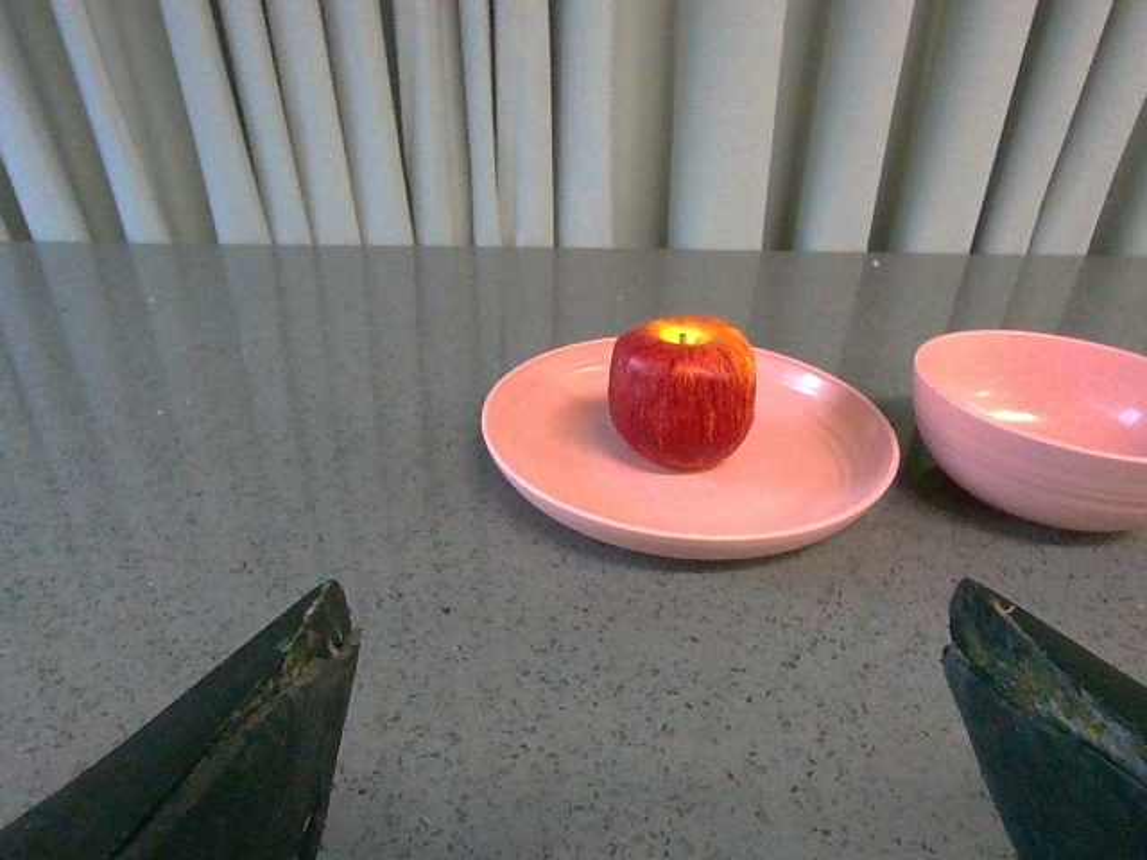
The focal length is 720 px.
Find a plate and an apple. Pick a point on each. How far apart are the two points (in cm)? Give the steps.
Plate: pixel (814, 464), depth ≈ 34.8 cm
Apple: pixel (683, 371), depth ≈ 30.8 cm
Gap across the image ≈ 8.1 cm
Depth gap = 34.8 − 30.8 = 4.0 cm
Distance = √(gap across the image² + depth gap²) = √(8.1² + 4.0²) = 9.0 cm
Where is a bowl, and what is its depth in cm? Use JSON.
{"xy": [1069, 407], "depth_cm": 37.2}
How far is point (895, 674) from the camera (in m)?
0.241
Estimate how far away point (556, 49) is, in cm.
63.0
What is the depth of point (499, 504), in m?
0.326
